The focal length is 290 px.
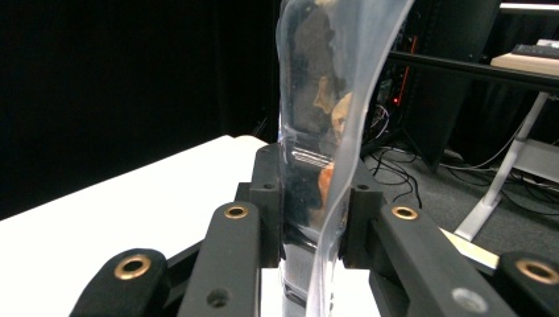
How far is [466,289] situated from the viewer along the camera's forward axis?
0.162 ft

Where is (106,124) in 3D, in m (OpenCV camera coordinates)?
(-0.661, -0.128, 1.090)

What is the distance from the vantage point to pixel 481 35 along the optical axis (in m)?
1.156

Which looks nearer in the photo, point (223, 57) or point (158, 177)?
point (158, 177)

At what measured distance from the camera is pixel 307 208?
82 mm

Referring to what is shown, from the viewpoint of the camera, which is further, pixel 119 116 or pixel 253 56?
pixel 253 56

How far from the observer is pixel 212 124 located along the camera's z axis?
143.1cm

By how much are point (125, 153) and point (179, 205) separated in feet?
2.997

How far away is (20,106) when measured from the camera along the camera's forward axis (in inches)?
35.30

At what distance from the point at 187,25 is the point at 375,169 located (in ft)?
4.113

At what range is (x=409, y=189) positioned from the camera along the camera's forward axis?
1560 mm

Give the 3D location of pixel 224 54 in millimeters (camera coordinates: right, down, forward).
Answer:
(-253, -482, 1337)

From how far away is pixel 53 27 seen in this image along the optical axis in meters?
0.890

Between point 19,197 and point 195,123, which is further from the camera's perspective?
point 195,123

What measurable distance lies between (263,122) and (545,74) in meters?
1.139

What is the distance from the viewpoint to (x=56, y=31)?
89.7cm

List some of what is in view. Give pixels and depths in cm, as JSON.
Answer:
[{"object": "bag", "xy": [317, 132], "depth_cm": 7.5}]

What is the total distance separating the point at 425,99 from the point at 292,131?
1774mm
